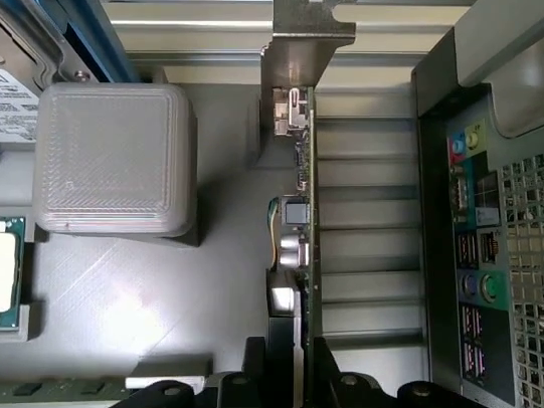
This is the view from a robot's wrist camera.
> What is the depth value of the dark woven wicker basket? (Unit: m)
I don't see the dark woven wicker basket anywhere in the frame.
> Distance between the gpu at pixel column 305, row 259 and pixel column 12, row 70 please
(Unit: m)
0.106 metres
